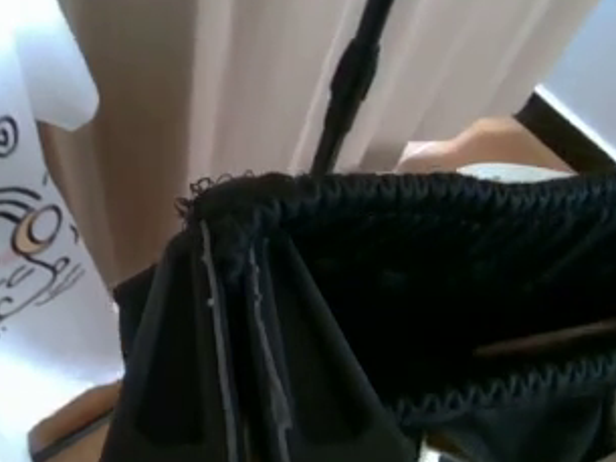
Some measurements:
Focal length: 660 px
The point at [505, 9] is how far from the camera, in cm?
128.1 cm
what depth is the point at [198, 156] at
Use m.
0.890 m
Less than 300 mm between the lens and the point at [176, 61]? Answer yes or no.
no
